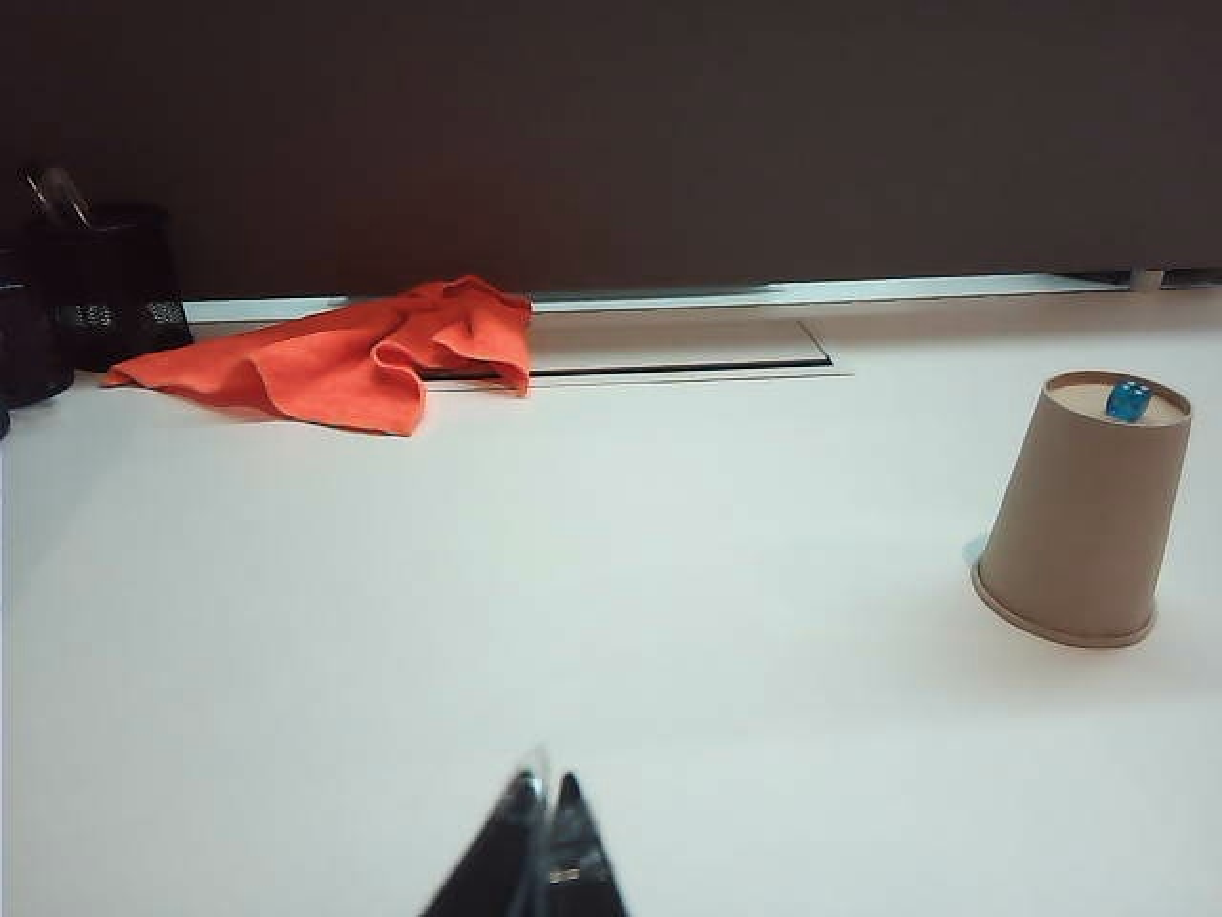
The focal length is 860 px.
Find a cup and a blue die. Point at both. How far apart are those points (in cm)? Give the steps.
Cup: at (1081, 512), depth ≈ 33.2 cm
Blue die: at (1131, 404), depth ≈ 32.6 cm
Gap in the image plane ≈ 4.4 cm
Depth gap = 33.2 − 32.6 = 0.6 cm
Distance = √(gap in the image plane² + depth gap²) = √(4.4² + 0.6²) = 4.4 cm
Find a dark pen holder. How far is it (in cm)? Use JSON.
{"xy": [107, 281], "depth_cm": 59.1}
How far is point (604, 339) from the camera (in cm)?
66.2
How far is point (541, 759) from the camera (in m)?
0.30
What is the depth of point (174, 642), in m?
0.36
